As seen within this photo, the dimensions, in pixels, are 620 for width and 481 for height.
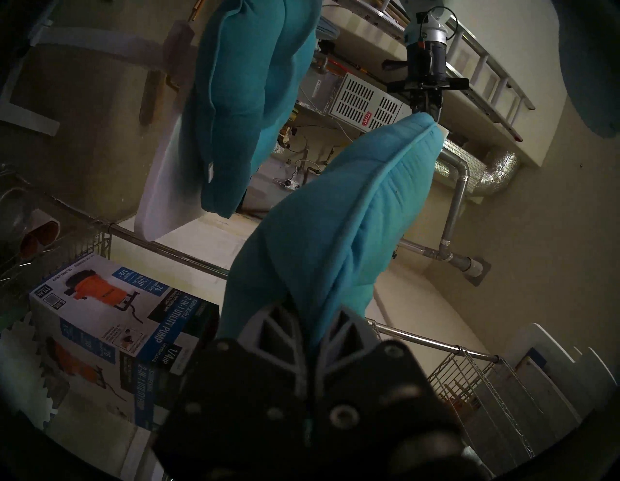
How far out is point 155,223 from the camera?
392 mm

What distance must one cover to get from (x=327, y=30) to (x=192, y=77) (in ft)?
5.001

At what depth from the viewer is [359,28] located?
5.071 ft

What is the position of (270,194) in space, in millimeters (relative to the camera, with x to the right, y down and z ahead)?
(-325, -355, 2081)

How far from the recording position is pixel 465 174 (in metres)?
2.043

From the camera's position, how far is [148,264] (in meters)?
1.190

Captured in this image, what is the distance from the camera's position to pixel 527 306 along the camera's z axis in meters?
1.697

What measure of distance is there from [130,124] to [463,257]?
299.0 centimetres

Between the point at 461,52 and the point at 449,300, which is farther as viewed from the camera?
the point at 449,300

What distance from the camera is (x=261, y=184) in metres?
2.032

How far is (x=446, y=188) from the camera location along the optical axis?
273.1 centimetres

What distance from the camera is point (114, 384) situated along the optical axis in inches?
13.58

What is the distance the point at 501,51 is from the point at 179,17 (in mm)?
2449

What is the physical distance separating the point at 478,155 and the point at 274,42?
9.666 feet

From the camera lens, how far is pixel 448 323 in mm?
2109

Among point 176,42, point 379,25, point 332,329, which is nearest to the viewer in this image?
point 332,329

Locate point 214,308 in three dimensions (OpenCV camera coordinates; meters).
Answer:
(-0.204, 0.164, 0.506)

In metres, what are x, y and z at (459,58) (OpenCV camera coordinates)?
(1.225, -1.402, 1.575)

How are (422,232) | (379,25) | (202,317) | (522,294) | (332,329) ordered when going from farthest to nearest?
(422,232), (522,294), (379,25), (202,317), (332,329)

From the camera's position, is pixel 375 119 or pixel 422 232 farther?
pixel 422 232

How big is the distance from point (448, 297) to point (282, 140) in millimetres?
2537

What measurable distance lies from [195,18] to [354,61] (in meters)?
1.404

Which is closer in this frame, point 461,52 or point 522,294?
point 461,52
